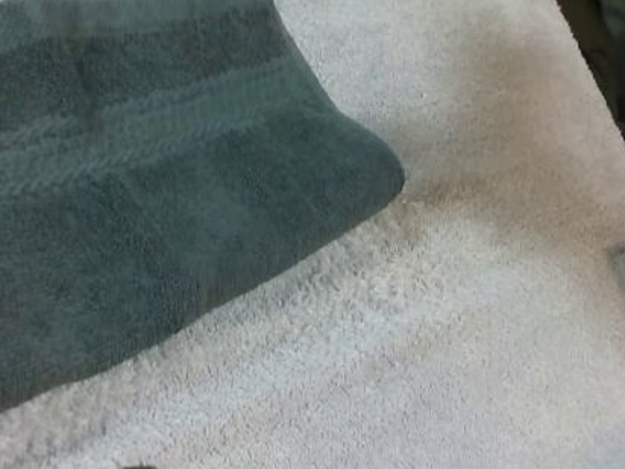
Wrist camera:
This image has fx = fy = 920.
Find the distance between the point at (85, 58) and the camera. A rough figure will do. around 39 cm
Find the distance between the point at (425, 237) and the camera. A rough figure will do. around 48 cm
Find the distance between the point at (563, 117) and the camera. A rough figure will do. around 61 cm
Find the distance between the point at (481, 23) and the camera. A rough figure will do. around 59 cm
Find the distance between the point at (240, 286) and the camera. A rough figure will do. around 39 cm
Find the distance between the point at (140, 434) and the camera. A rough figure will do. around 34 cm
